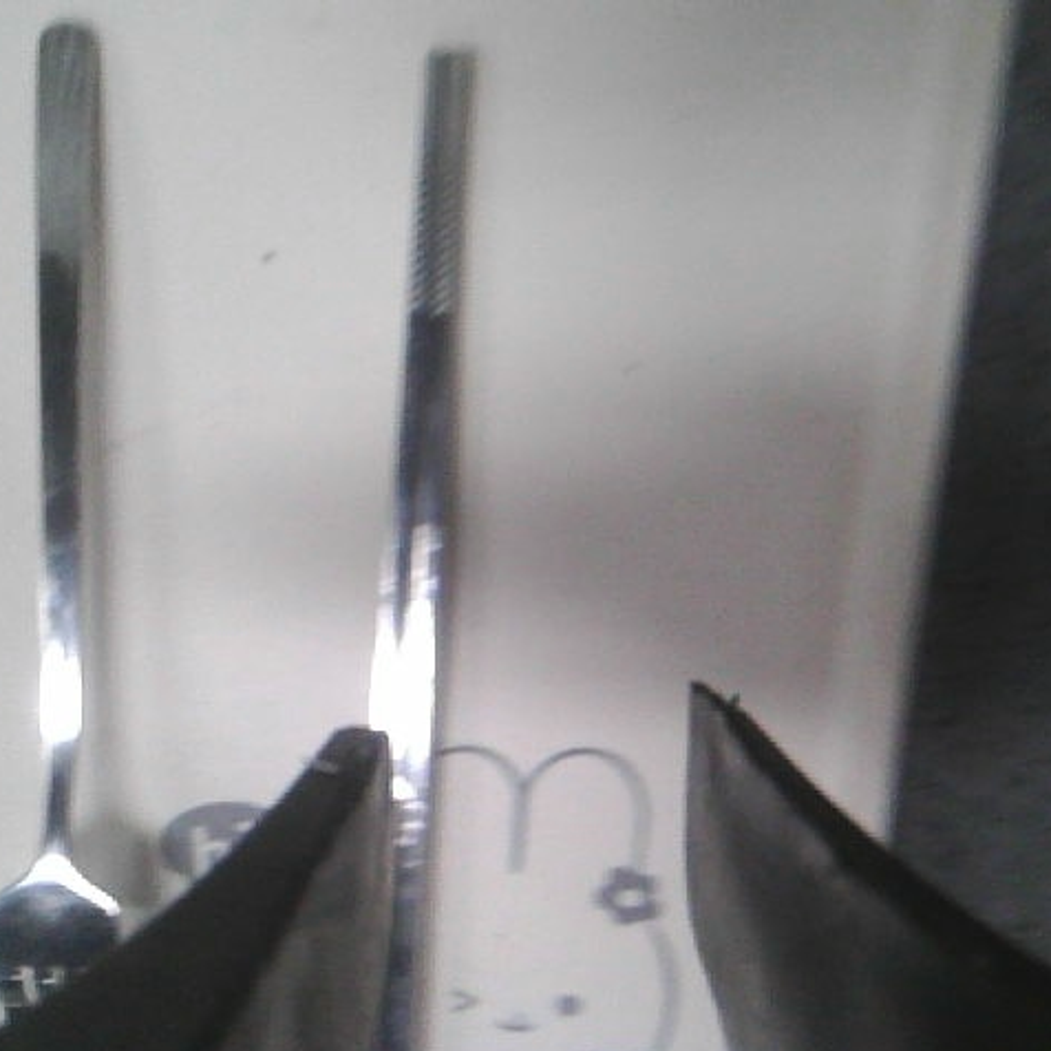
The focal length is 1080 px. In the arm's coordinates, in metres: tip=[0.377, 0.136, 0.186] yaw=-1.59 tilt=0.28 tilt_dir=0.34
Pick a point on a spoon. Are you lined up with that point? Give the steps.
Spoon: at (54, 921)
Going straight down, the gripper lands at: (591, 645)
Gap right in the image ~ -0.091 m
Gap up in the image ~ -0.044 m
Image right, in the arm's axes = (cos(yaw), sin(yaw)) = (cos(-1.59), sin(-1.59)) = (-0.019, -1.000)
Image up, in the arm's axes = (-sin(yaw), cos(yaw)) = (1.000, -0.019)
Move = gap right * image right + gap up * image up = -0.091 * (-0.019, -1.000) + (-0.044) * (1.000, -0.019) = (-0.042, 0.092) m
Target = tip + move = (0.377, 0.136) + (-0.042, 0.092) = (0.335, 0.228) m
Distance to move = sqrt((-0.042)**2 + 0.092**2) = 0.101 m
Lined up (within 0.02 m)? 0.101 >= 0.02, so no
